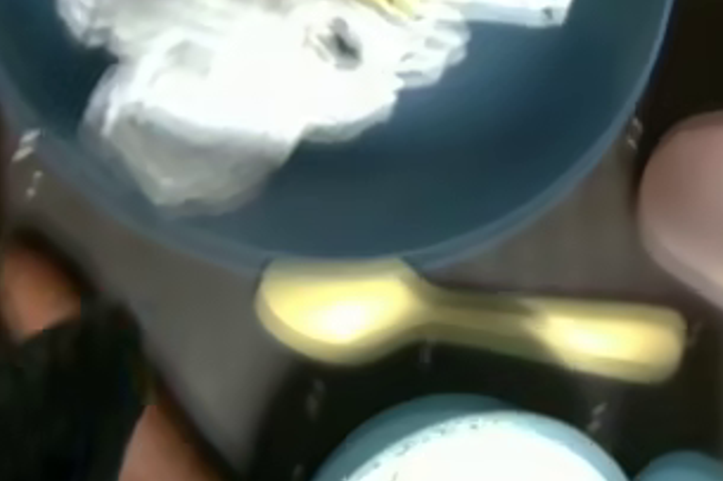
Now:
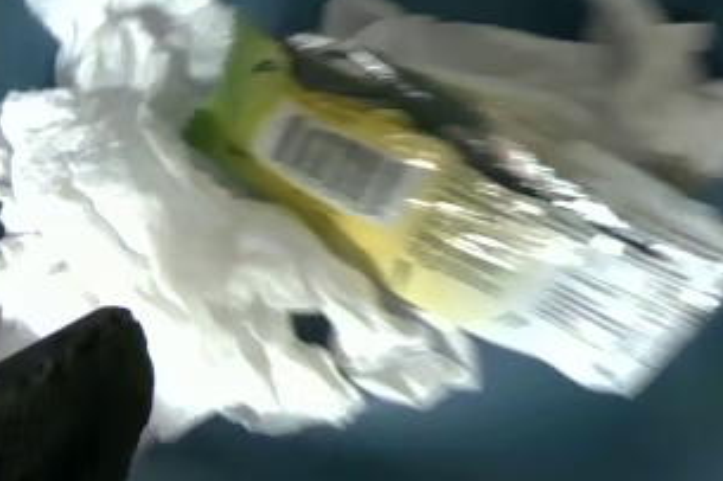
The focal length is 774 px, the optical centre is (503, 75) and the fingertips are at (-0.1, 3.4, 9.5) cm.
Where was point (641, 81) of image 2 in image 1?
out of view
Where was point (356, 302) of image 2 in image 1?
[370, 17]
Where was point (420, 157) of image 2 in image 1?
out of view
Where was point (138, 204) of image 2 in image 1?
[202, 0]
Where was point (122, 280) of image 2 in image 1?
[215, 56]
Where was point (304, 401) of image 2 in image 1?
[357, 108]
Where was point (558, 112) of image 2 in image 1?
out of view
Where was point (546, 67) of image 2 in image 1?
out of view
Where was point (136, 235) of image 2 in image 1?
[210, 21]
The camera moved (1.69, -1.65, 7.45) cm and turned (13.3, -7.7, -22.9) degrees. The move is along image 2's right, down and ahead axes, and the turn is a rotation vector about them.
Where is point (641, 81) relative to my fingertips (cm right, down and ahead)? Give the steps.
In image 1: out of view, so can't triangulate
Depth by eye ≈ 16.4 cm
Right of the camera = (x − centre x) × depth / focal length = (641 − 503) × 16.4 / 774 = 2.9 cm
Down from the camera = (y − centre y) × depth / focal length = (81 − 75) × 16.4 / 774 = 0.1 cm
Offset = (right, down, depth) − fingertips = (2.9, 0.1, 16.4) − (-0.1, 3.4, 9.5) = (3.0, -3.3, 6.9) cm
Would closing now pinch that exact spot? no
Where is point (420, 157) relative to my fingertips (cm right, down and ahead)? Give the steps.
In image 1: out of view, so can't triangulate
Depth by eye ≈ 15.2 cm
Right of the camera = (x − centre x) × depth / focal length = (420 − 503) × 15.2 / 774 = -1.6 cm
Down from the camera = (y − centre y) × depth / focal length = (157 − 75) × 15.2 / 774 = 1.6 cm
Offset = (right, down, depth) − fingertips = (-1.6, 1.6, 15.2) − (-0.1, 3.4, 9.5) = (-1.5, -1.8, 5.7) cm
Would closing now pinch that exact spot? no
